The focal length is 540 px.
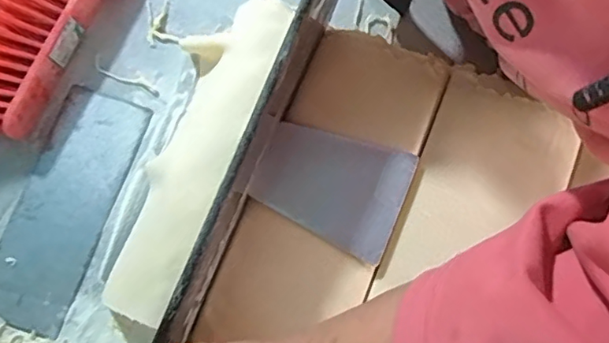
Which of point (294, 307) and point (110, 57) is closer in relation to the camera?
point (294, 307)

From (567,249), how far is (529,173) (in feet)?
0.632

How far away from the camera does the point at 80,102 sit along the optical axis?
18.57 inches

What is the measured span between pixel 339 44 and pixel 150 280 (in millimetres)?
224

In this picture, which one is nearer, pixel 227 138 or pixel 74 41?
pixel 227 138

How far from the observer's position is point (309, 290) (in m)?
0.373

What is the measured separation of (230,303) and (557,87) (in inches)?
10.35

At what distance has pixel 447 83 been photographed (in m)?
0.418

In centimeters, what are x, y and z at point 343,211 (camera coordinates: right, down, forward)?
(2.9, 2.9, 39.2)

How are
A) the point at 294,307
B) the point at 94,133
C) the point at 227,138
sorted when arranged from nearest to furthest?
the point at 294,307 → the point at 227,138 → the point at 94,133

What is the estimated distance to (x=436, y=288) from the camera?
0.731ft

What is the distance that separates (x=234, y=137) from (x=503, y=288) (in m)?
0.259

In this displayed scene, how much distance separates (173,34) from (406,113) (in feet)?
0.708

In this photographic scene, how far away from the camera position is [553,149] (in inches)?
15.33

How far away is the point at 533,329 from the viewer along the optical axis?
0.169 meters

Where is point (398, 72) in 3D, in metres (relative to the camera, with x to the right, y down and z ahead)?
(0.072, -0.075, 0.416)

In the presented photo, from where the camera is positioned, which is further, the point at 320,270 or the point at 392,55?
the point at 392,55

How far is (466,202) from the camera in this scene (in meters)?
0.388

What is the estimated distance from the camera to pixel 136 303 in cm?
38.8

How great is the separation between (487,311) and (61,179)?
0.376 metres

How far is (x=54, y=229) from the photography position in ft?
1.459

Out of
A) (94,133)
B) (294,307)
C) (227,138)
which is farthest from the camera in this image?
(94,133)

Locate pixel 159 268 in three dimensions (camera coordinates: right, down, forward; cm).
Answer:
(-10.2, 6.9, 39.0)
